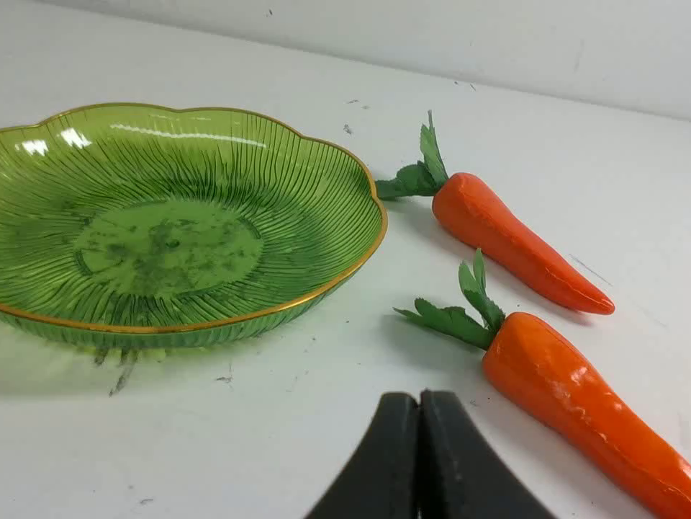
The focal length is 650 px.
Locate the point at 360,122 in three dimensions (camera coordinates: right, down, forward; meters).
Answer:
(0.015, -0.129, 0.618)

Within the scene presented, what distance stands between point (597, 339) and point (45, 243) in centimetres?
33.0

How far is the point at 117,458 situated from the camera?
283 mm

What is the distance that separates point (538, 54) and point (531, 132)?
144mm

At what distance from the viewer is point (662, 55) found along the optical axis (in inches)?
28.09

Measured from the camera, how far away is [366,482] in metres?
0.084

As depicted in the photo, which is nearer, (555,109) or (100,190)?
(100,190)

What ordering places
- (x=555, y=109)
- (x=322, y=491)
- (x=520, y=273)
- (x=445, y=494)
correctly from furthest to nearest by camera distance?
(x=555, y=109) > (x=520, y=273) > (x=322, y=491) > (x=445, y=494)

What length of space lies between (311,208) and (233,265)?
3.01 inches

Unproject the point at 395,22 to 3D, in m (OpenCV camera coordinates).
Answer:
(0.057, -0.269, 0.746)

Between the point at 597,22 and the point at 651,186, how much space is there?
23.7 centimetres

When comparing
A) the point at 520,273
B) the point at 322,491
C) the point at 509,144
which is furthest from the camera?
the point at 509,144

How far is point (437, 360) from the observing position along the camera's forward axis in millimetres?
353

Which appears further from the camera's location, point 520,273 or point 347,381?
point 520,273

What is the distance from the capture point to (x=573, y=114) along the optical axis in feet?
2.300

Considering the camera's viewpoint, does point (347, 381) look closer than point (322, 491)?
No

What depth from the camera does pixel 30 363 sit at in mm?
324

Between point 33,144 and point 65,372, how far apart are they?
0.587 feet

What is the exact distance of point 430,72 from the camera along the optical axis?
76.9 centimetres

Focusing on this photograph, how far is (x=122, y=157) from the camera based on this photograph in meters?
0.461

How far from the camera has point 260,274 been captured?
0.395 m

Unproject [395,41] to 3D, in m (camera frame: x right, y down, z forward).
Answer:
(0.058, -0.252, 0.758)

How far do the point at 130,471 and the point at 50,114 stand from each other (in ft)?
1.222
